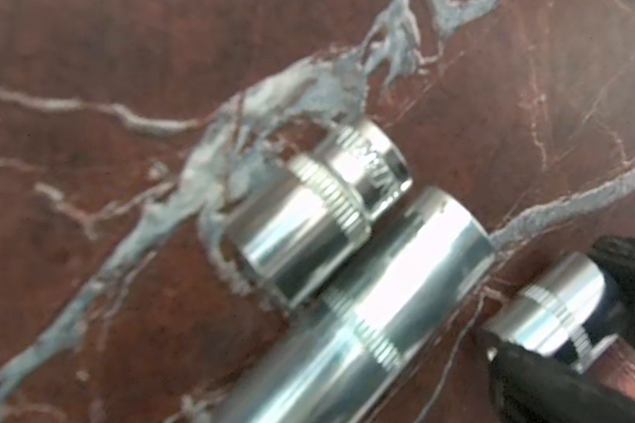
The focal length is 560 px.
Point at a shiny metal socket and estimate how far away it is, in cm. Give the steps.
Position in the image: (292, 410)
Endpoints: (311, 305), (394, 379)
Span in pixels = √((394 − 311)² + (379 − 305)²) = 111 px
Actual span ≈ 1.6 cm
Distance from the camera = focal length × actual span / span in pixels = 560 × 1.6 / 111 = 8.1 cm
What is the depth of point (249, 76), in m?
0.084
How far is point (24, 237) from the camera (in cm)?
7.2
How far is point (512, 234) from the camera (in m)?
0.113
